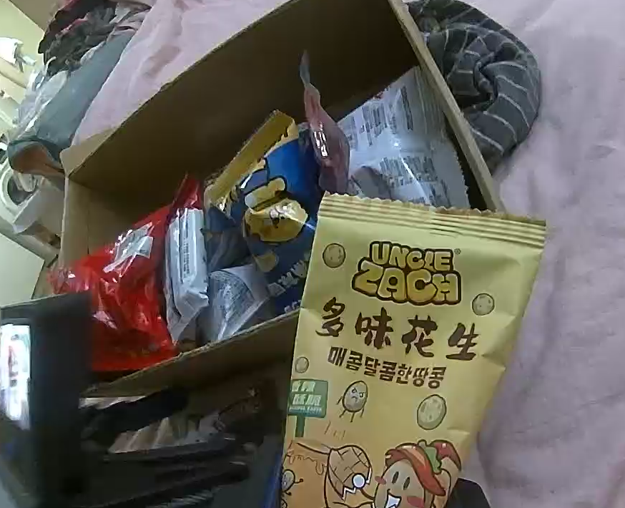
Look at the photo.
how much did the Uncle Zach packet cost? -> Can't tell from the photo, no price is visible on it.
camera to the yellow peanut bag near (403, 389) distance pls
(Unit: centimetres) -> It's 8.2 centimetres away.
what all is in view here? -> A cardboard box of assorted snack packets, a yellow Uncle Zach packet, a dark striped cloth, pink bedding and part of a black gripper.
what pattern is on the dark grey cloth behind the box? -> Thin light stripes
